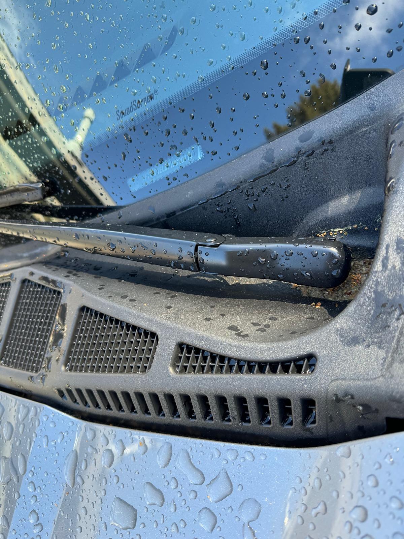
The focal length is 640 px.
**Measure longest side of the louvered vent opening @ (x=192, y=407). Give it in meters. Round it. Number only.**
0.18

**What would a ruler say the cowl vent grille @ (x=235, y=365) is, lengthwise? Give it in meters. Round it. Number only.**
0.09

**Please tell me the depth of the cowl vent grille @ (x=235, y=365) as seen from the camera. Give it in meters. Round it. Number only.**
0.42

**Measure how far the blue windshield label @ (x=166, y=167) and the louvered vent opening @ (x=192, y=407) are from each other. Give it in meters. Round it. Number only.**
0.19

